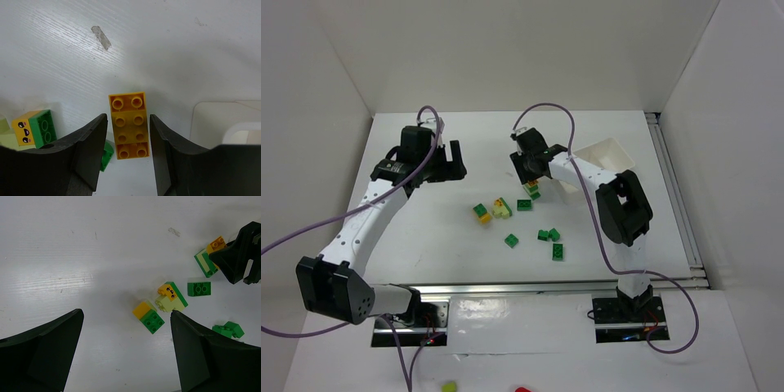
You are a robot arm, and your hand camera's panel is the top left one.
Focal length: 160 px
Input: Looking at the orange brick located at 130,126, how wide is it?
(A) 0.6 inches
(B) 2.1 inches
(C) 1.2 inches
Output: C
Input: How long is the orange brick located at 130,126 from one end to the other?
(A) 2.3 inches
(B) 3.7 inches
Output: A
Input: What's the distance between the green brick located at 107,155 and the orange brick located at 130,126?
(A) 7.3 inches
(B) 3.4 inches
Output: B
Input: Which one is closer to the lens, the green brick located at 107,155 or the orange brick located at 130,126, in this image?
(A) the green brick
(B) the orange brick
Output: B
